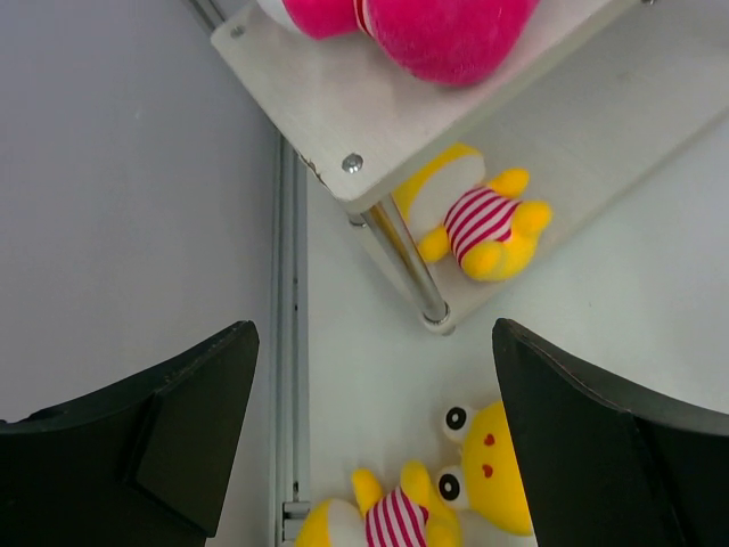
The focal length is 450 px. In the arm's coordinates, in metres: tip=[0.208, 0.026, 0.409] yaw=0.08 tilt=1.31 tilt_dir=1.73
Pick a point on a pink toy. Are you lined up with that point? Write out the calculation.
Pink toy: pixel (451, 42)
Where the gripper would land if lowered straight down: (474, 429)
Error right in the image ≈ 0.034 m (measured in the arm's xy plane; from this camera angle, the point appears left of the landing spot)
Error up in the image ≈ 0.129 m
Image right, in the arm's axes = (cos(yaw), sin(yaw)) = (cos(0.08), sin(0.08)) = (0.997, 0.080)
Image up, in the arm's axes = (-sin(yaw), cos(yaw)) = (-0.080, 0.997)
Move = error right * image right + error up * image up = 0.034 * (0.997, 0.080) + 0.129 * (-0.080, 0.997) = (0.024, 0.131) m
New position = tip + move = (0.208, 0.026) + (0.024, 0.131) = (0.232, 0.157) m
Distance to move = sqrt(0.024^2 + 0.131^2) = 0.133 m
Lined up (within 0.02 m)? 0.133 >= 0.02, so no
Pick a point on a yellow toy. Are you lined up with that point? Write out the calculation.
Yellow toy: pixel (484, 484)
Where the gripper would land if lowered straight down: (474, 429)
Error right in the image ≈ 0.006 m
Error up in the image ≈ -0.050 m
Image right, in the arm's axes = (cos(yaw), sin(yaw)) = (cos(0.08), sin(0.08)) = (0.997, 0.080)
Image up, in the arm's axes = (-sin(yaw), cos(yaw)) = (-0.080, 0.997)
Move = error right * image right + error up * image up = 0.006 * (0.997, 0.080) + (-0.050) * (-0.080, 0.997) = (0.010, -0.049) m
New position = tip + move = (0.208, 0.026) + (0.010, -0.049) = (0.218, -0.023) m
Distance to move = sqrt(0.010^2 + (-0.049)^2) = 0.050 m
Lined up (within 0.02 m)? 0.050 >= 0.02, so no
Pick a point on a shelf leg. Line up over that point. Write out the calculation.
Shelf leg: pixel (383, 219)
Where the gripper would land if lowered straight down: (474, 429)
Error right in the image ≈ -0.025 m
Error up in the image ≈ 0.106 m
Image right, in the arm's axes = (cos(yaw), sin(yaw)) = (cos(0.08), sin(0.08)) = (0.997, 0.080)
Image up, in the arm's axes = (-sin(yaw), cos(yaw)) = (-0.080, 0.997)
Move = error right * image right + error up * image up = -0.025 * (0.997, 0.080) + 0.106 * (-0.080, 0.997) = (-0.033, 0.104) m
New position = tip + move = (0.208, 0.026) + (-0.033, 0.104) = (0.175, 0.130) m
Distance to move = sqrt((-0.033)^2 + 0.104^2) = 0.109 m
Lined up before moving (within 0.02 m)? 0.109 >= 0.02, so no
